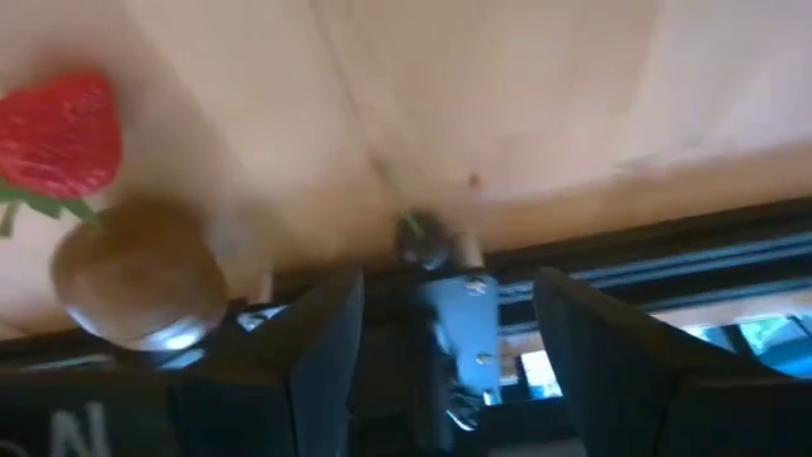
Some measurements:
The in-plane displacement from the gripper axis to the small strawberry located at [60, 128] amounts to 10.2 cm left and 4.2 cm up.
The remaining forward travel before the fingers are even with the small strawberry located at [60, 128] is 1.4 cm.
